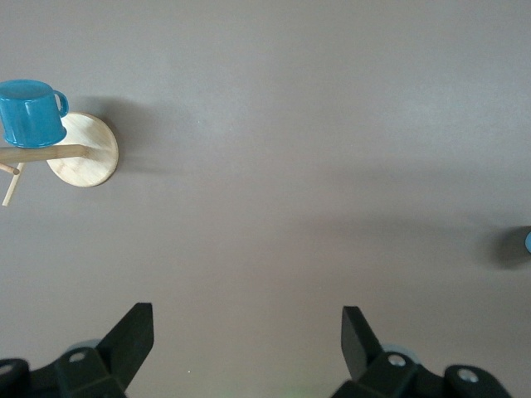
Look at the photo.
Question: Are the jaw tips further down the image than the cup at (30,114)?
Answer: Yes.

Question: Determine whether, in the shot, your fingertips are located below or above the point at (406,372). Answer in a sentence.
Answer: In the shot, the fingertips are above the point at (406,372).

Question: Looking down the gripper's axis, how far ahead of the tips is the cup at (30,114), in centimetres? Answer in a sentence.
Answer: The forward offset of the cup at (30,114) from the gripper's fingertips along the gripper's pointing direction is 26.1 centimetres.

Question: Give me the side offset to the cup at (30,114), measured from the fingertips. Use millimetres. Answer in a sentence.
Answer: The left/right gap between the gripper fingers and the cup at (30,114) measures 297 millimetres left.

